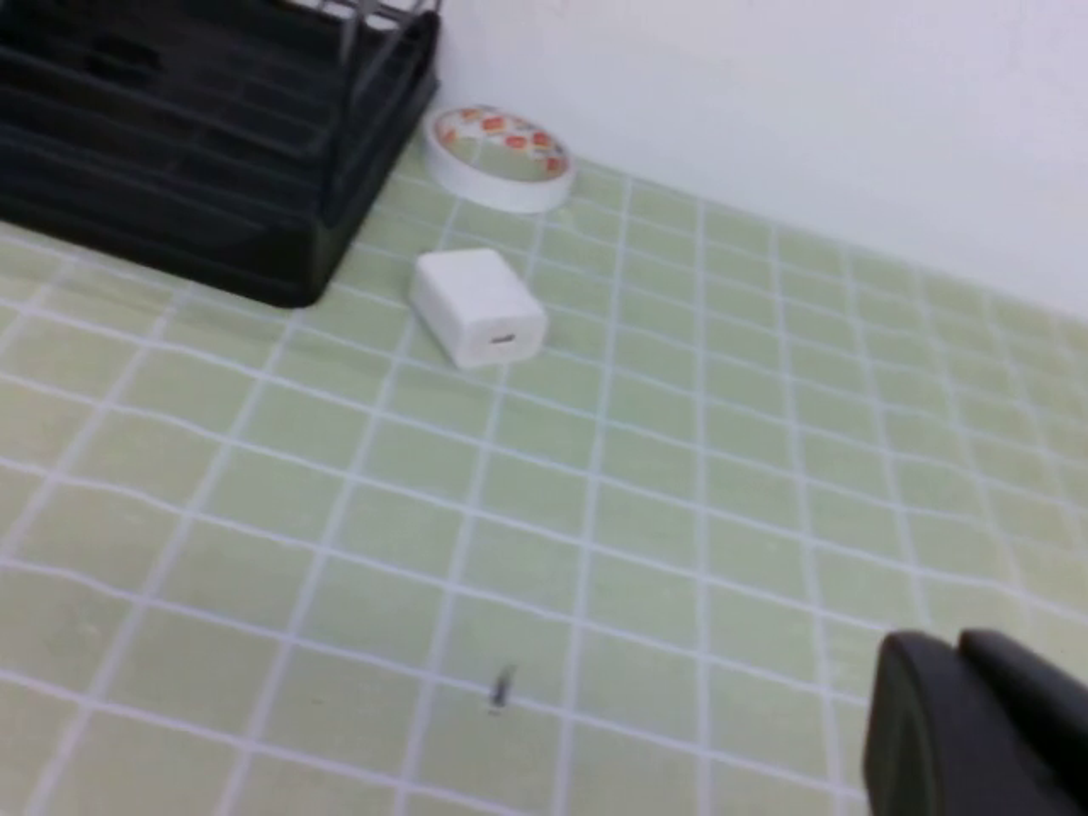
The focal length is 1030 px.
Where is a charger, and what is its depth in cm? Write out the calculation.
Position in the image: (478, 306)
Edges: (438, 251), (516, 361)
Span in the image = sqrt((516 - 438)^2 + (361 - 251)^2) = 135 px
True span ≈ 6.6 cm
Depth = focal length * true span / span in the image = 1030 * 6.6 / 135 = 50.4 cm
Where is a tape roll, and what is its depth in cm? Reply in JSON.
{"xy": [497, 153], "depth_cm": 66.1}
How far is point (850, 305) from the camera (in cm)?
64.6
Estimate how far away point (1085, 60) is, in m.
0.633
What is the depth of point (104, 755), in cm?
31.0
